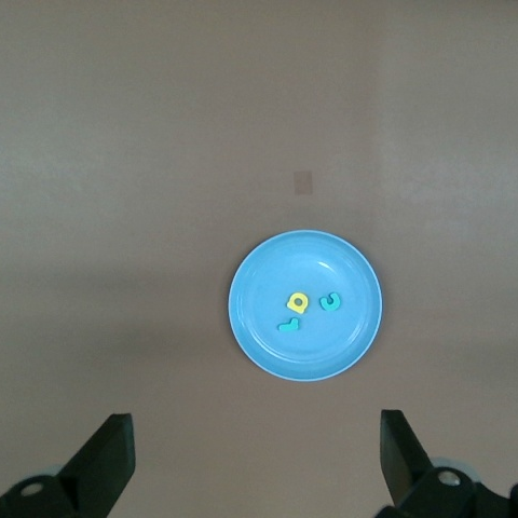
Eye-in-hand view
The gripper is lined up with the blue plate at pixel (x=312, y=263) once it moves 4 centimetres right and 3 centimetres up.
